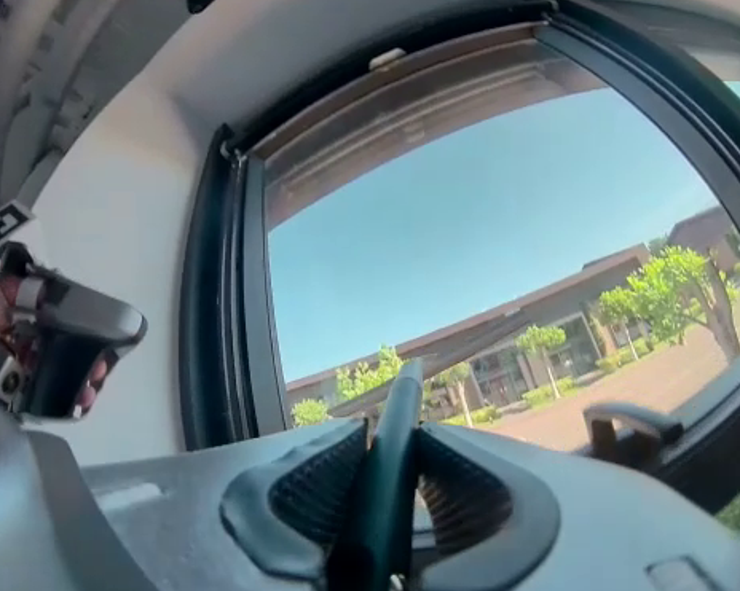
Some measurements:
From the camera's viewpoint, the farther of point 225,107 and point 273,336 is point 225,107.
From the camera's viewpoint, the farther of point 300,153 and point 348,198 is point 300,153.
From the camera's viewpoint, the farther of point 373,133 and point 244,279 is point 373,133.
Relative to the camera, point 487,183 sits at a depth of 33.8 cm.
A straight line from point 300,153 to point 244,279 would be 36.5 cm long.
